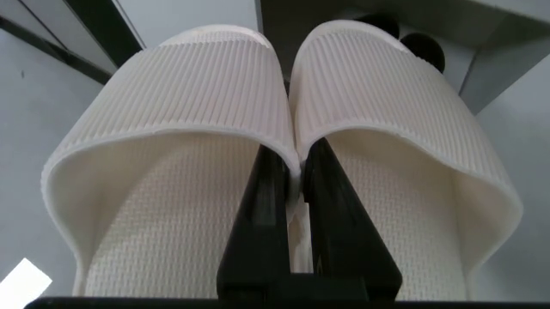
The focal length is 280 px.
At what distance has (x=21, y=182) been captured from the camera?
840 mm

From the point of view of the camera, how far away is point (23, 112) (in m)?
0.966

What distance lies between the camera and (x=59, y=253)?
75.9 centimetres

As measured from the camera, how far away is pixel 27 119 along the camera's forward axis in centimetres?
95.3

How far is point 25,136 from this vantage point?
0.922m

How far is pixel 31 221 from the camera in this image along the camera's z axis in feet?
2.611
